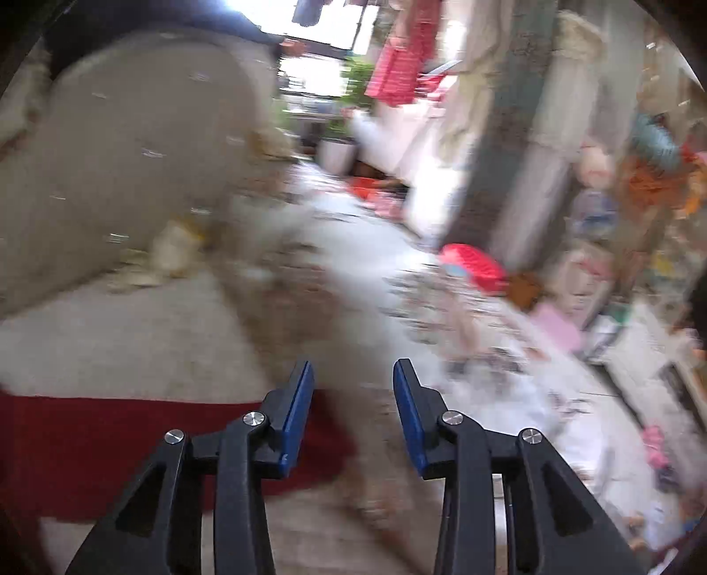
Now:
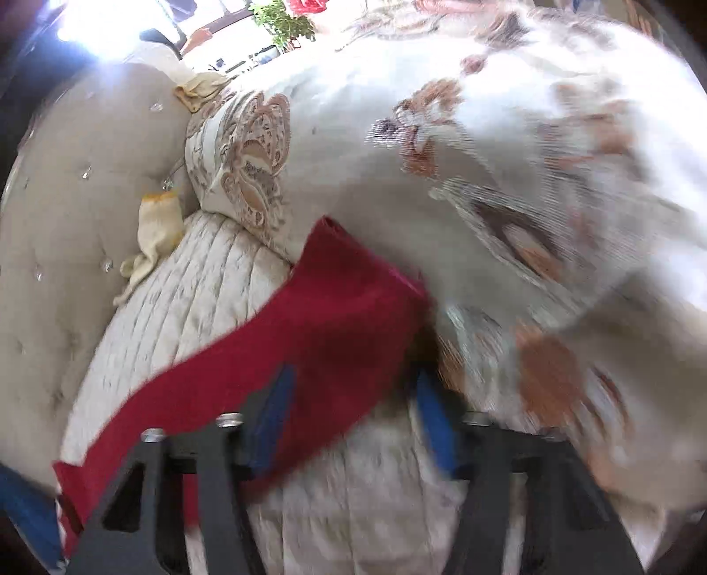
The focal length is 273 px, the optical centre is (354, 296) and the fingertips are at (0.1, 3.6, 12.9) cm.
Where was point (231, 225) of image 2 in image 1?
[239, 310]
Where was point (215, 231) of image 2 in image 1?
[221, 300]
